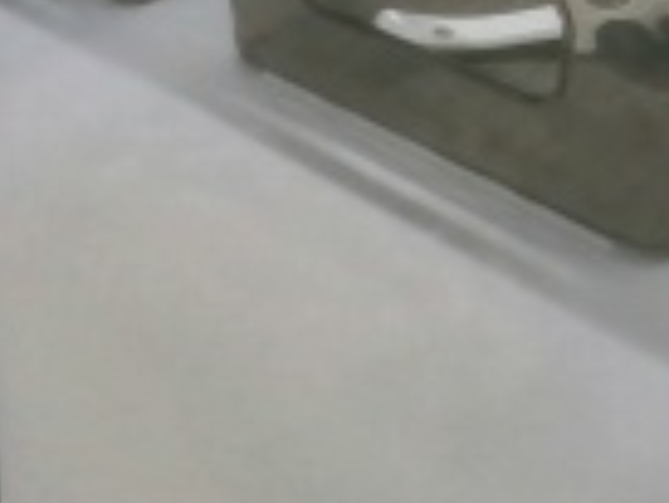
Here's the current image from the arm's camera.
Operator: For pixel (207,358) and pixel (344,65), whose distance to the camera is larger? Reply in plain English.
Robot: I think pixel (344,65).
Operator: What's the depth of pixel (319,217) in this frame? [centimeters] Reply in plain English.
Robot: It's 27.6 cm away.
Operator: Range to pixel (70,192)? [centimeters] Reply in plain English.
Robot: Roughly 28.6 cm.
